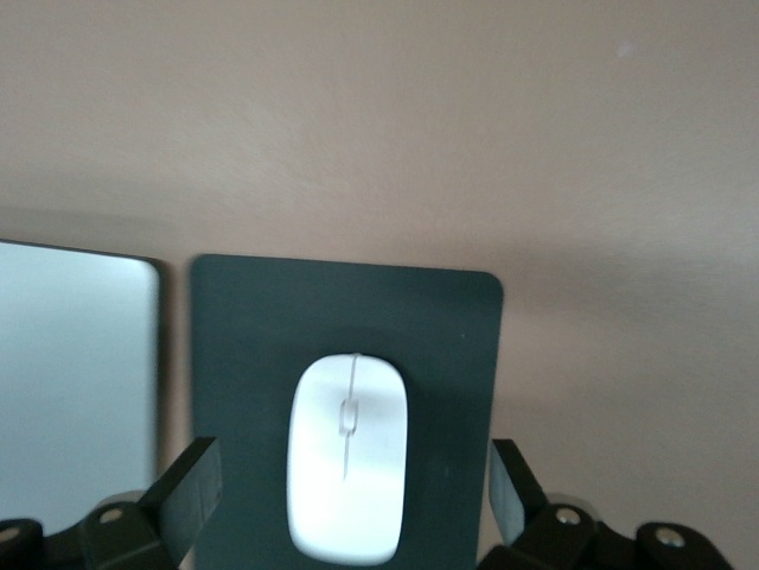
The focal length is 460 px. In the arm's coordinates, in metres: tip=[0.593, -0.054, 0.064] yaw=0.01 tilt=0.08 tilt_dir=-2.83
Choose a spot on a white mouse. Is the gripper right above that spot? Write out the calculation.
White mouse: at (349, 418)
Spot straight below the gripper: (370, 409)
Error right in the picture ≈ -0.010 m
Error up in the picture ≈ -0.004 m
Picture right, in the arm's axes = (cos(yaw), sin(yaw)) = (cos(0.01), sin(0.01)) = (1.000, 0.010)
Picture up, in the arm's axes = (-sin(yaw), cos(yaw)) = (-0.010, 1.000)
Move = error right × picture right + error up × picture up = -0.010 × (1.000, 0.010) + (-0.004) × (-0.010, 1.000) = (-0.010, -0.004) m
Goal = tip + move = (0.593, -0.054) + (-0.010, -0.004) = (0.583, -0.058) m
Distance to move = √((-0.010)² + (-0.004)²) = 0.011 m
Lined up (within 0.02 m)? 0.011 < 0.02, so yes
